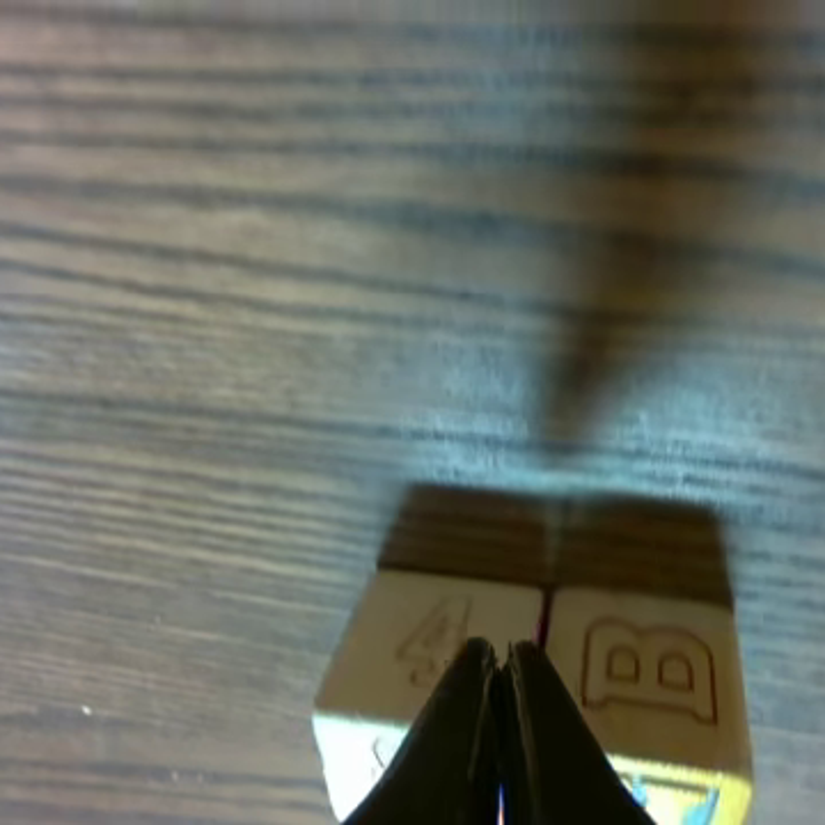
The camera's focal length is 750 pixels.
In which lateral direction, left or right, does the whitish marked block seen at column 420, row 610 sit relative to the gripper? Left.
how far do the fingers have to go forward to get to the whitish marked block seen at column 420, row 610 24 mm.
